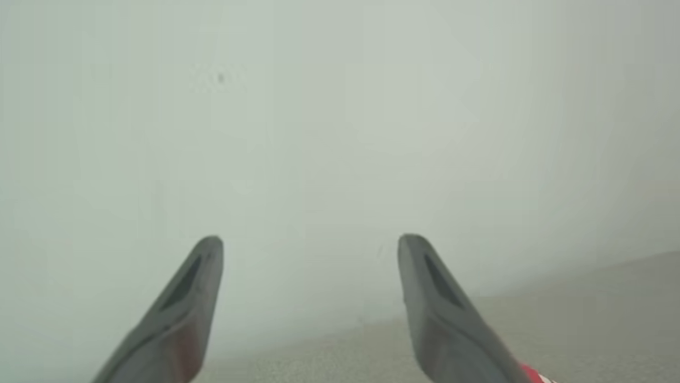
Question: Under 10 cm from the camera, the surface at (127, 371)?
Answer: yes

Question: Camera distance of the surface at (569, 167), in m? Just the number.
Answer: 0.671

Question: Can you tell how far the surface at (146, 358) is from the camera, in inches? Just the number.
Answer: 2.7

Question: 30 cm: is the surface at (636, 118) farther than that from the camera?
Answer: yes

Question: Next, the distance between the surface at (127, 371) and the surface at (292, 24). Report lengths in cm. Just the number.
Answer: 48.5

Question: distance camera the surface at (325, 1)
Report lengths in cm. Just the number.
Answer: 51.0

